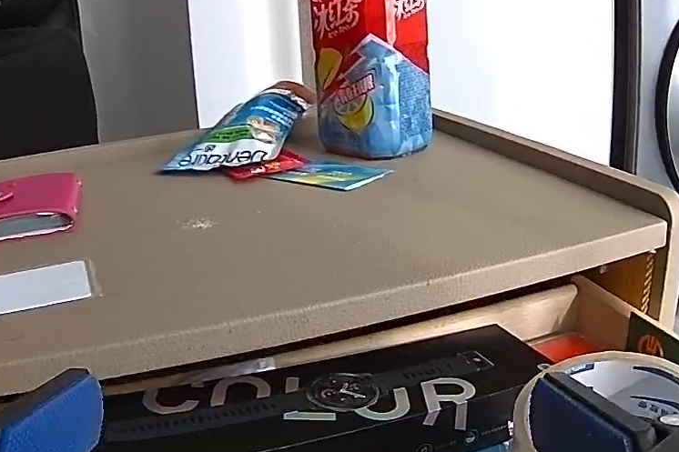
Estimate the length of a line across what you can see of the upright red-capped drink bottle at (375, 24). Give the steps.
True span ≈ 9.1 cm
Edge pixels: (310, 28), (427, 21)
Span in the image = √((427 - 310)² + (28 - 21)²) = 117 px
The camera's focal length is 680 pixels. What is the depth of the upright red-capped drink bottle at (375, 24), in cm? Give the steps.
Depth = focal length × true span / span in the image = 680 × 9.1 / 117 = 52.9 cm
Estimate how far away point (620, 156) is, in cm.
106.4
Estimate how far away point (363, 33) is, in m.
0.49
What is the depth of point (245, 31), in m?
1.18
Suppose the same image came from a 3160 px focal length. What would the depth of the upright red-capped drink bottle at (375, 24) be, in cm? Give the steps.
Depth = focal length × true span / span in the image = 3160 × 9.1 / 117 = 245.8 cm
